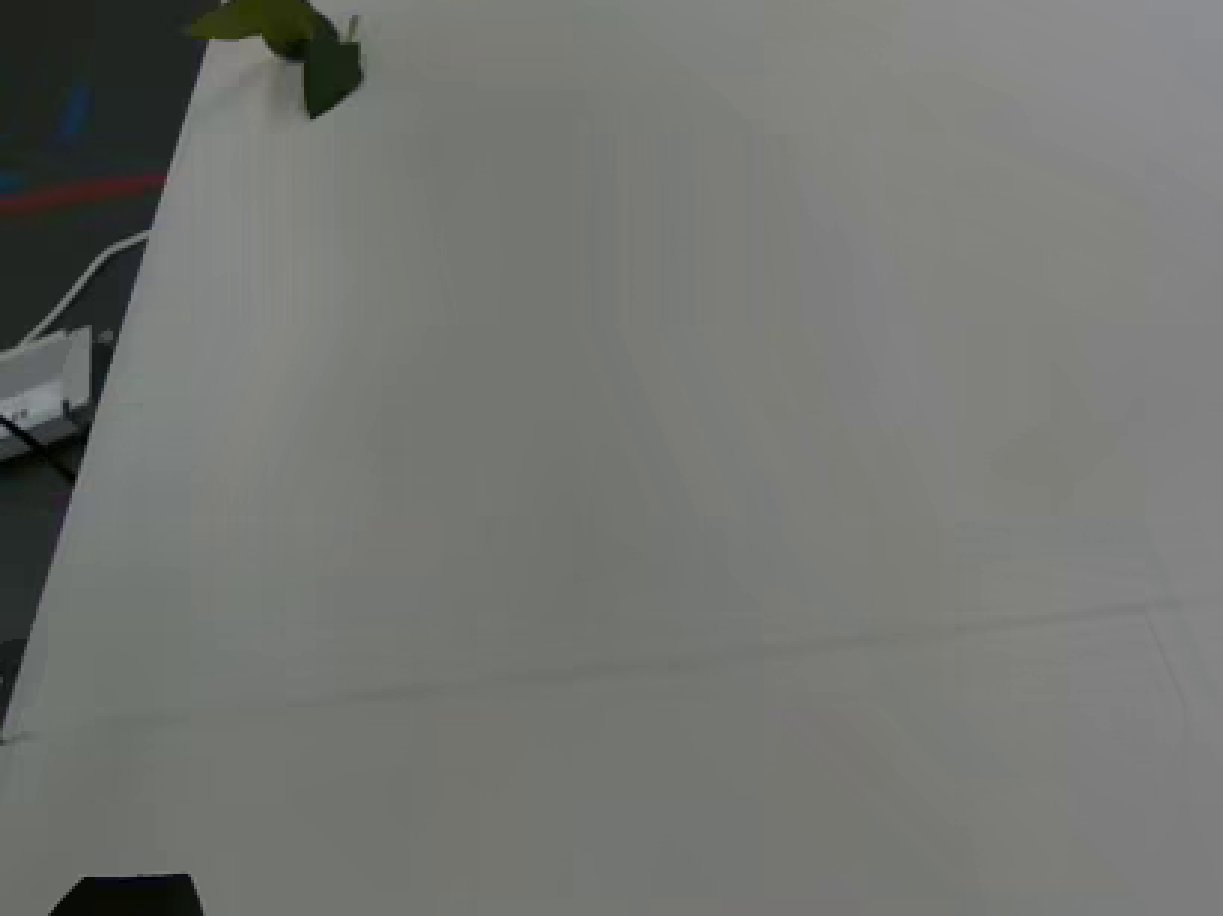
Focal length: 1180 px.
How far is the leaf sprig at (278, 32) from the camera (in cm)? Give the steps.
Actual size ≈ 7.7 cm
Edges: (230, 0), (356, 86)
Size in pixels = √((356 − 230)² + (86 − 0)²) = 153 px
Depth = focal length × actual size ÷ size in pixels = 1180 × 7.7 ÷ 153 = 59.4 cm
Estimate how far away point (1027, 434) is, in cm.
44.3
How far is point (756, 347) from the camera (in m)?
0.489
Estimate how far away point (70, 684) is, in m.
0.458
